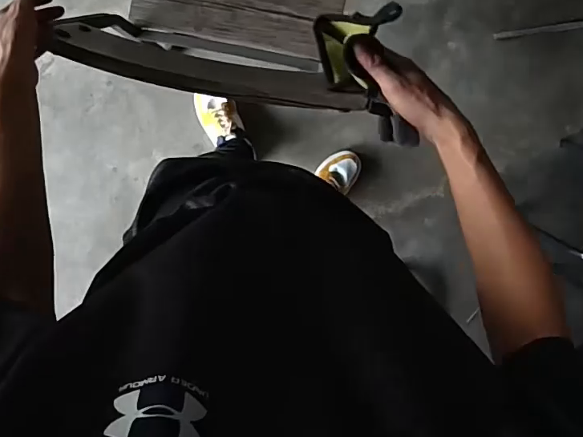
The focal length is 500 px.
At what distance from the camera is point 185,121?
4.264ft

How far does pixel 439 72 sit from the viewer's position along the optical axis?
1.304m

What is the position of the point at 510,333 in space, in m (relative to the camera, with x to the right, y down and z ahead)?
(0.193, 0.101, 0.395)

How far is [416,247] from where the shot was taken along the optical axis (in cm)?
148.7

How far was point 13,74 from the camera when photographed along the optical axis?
1.224 ft

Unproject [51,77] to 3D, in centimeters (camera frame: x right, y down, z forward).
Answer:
(-67.1, -39.8, 123.7)

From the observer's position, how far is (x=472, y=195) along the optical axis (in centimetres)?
41.2

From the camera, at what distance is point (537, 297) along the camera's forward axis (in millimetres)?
385

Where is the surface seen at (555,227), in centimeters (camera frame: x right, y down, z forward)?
(82.7, 3.5, 139.2)

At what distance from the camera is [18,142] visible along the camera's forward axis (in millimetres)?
367

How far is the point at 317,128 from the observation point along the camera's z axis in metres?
1.329

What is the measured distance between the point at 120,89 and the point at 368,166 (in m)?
0.720

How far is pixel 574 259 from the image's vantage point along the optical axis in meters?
1.131
